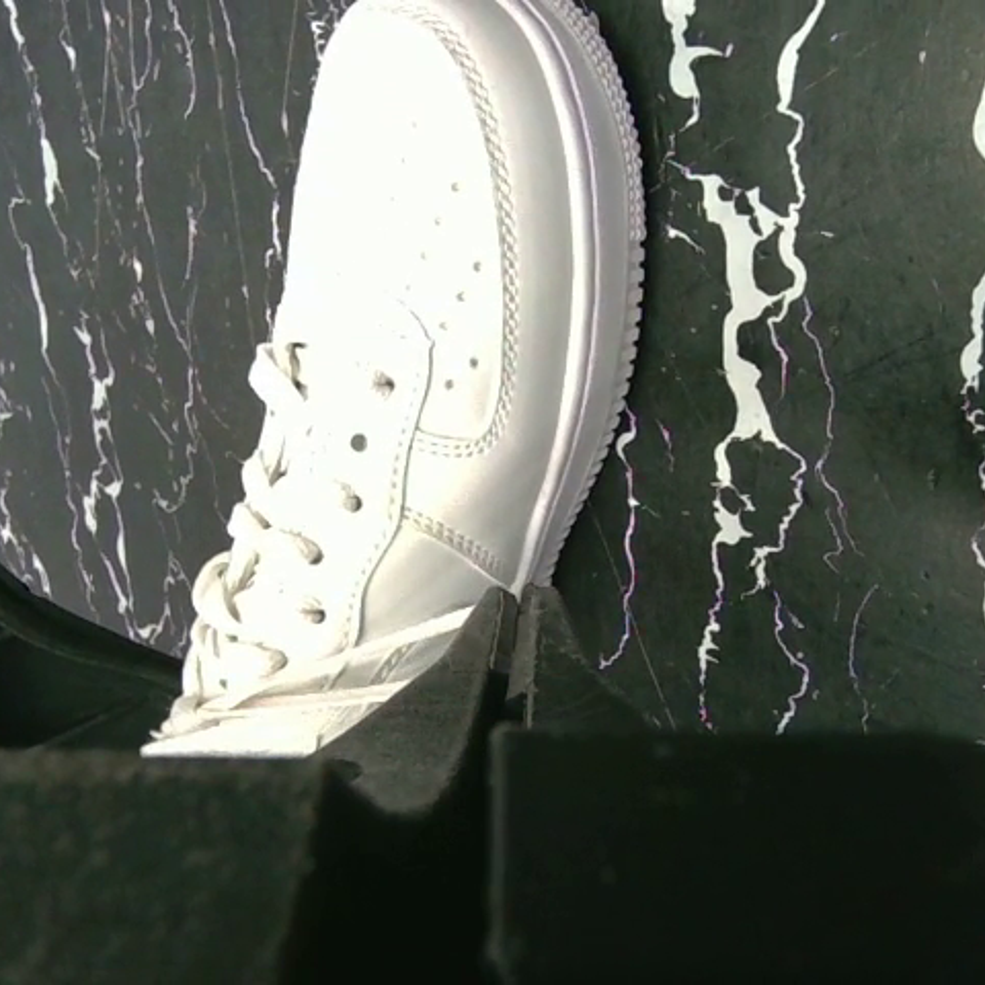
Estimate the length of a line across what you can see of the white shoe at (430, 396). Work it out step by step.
Actual size ≈ 8.5 cm
Edges: (260, 352), (607, 442)
Size in pixels = sqrt((607 - 260)^2 + (442 - 352)^2) = 358 px
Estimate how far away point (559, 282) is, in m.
0.190
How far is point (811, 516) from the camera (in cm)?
21.5
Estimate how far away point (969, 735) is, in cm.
20.7
